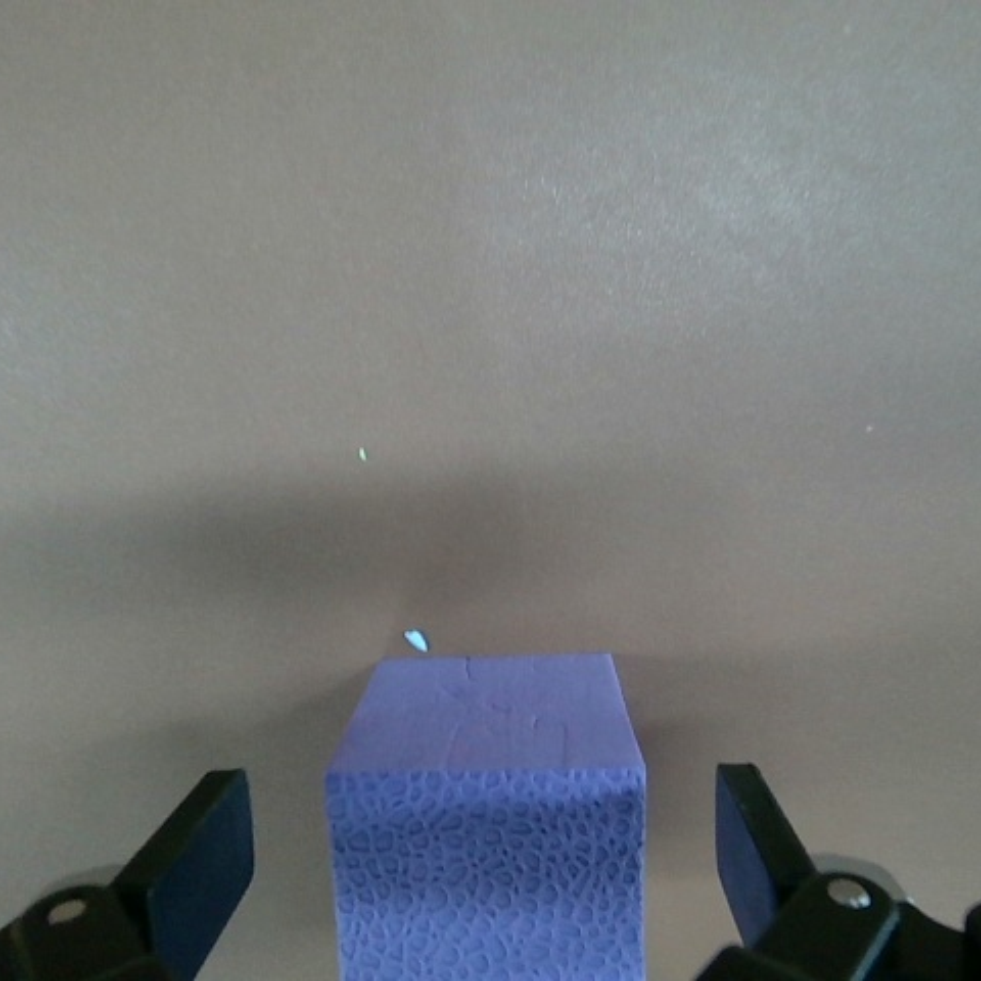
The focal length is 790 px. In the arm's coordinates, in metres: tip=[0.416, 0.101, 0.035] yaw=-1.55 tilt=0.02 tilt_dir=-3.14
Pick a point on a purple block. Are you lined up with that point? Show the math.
Purple block: at (487, 775)
Going straight down, the gripper lands at: (484, 781)
Offset right in the image ≈ 0.002 m
Offset up in the image ≈ 0.011 m
Image right, in the arm's axes = (cos(yaw), sin(yaw)) = (cos(-1.55), sin(-1.55)) = (0.021, -1.000)
Image up, in the arm's axes = (-sin(yaw), cos(yaw)) = (1.000, 0.021)
Move = offset right * image right + offset up * image up = 0.002 * (0.021, -1.000) + 0.011 * (1.000, 0.021) = (0.011, -0.002) m
Goal = tip + move = (0.416, 0.101) + (0.011, -0.002) = (0.427, 0.099) m
Length of the move = sqrt(0.011^2 + (-0.002)^2) = 0.011 m
Lined up (within 0.02 m)? 0.011 < 0.02, so yes
